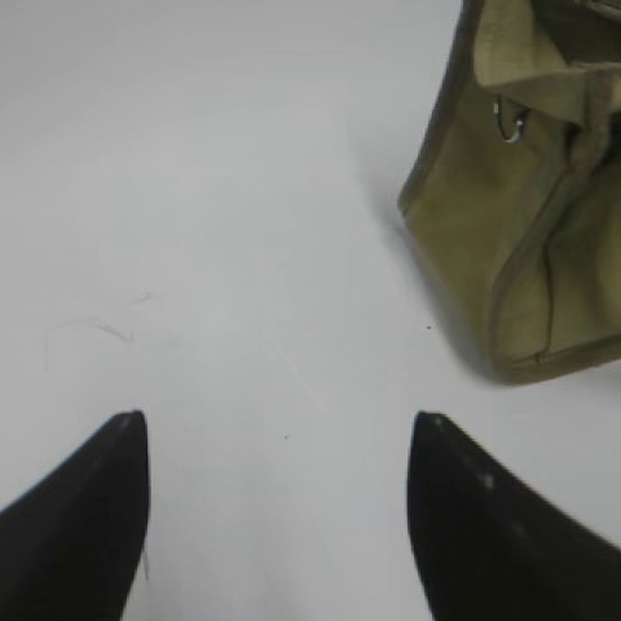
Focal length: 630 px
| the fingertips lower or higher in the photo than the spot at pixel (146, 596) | higher |
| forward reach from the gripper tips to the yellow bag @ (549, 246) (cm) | 21.8 |
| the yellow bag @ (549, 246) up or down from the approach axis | down |
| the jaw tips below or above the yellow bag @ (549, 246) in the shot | below |
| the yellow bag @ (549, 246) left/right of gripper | right |
